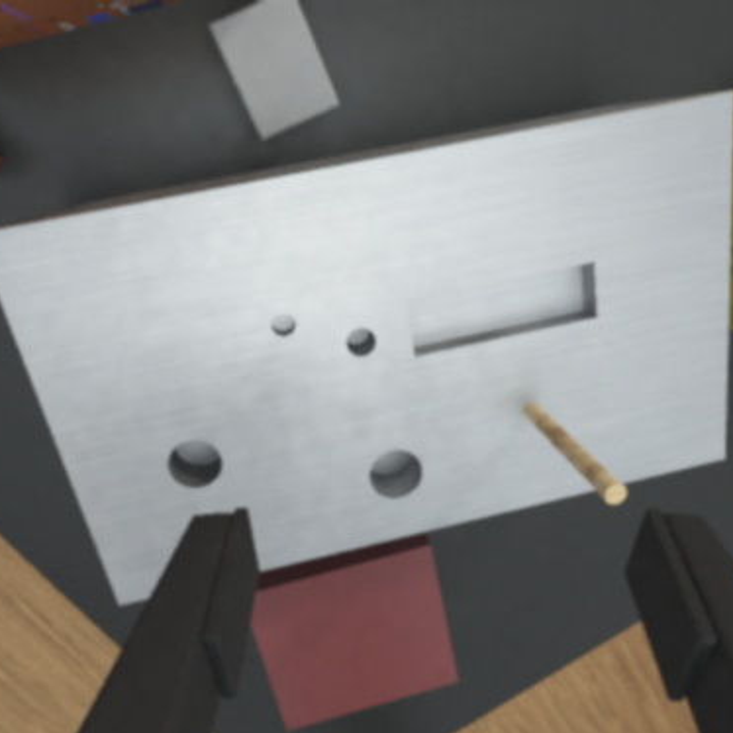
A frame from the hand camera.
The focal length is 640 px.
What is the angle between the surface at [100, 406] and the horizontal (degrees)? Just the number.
0
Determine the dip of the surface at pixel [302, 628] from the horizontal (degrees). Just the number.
0
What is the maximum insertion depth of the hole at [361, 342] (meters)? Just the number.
0.012
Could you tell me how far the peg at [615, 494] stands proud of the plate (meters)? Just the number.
0.048
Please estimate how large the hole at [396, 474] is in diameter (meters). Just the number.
0.016
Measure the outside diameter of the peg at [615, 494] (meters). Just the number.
0.005
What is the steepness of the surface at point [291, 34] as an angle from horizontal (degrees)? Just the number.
0
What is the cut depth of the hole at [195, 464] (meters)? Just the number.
0.014
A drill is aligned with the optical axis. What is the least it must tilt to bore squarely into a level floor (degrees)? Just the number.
20
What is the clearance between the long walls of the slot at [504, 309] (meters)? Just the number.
0.016
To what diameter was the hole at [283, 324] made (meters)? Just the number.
0.006
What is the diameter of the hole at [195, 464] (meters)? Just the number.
0.014
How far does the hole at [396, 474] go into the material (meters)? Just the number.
0.015
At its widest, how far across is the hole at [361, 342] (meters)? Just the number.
0.008
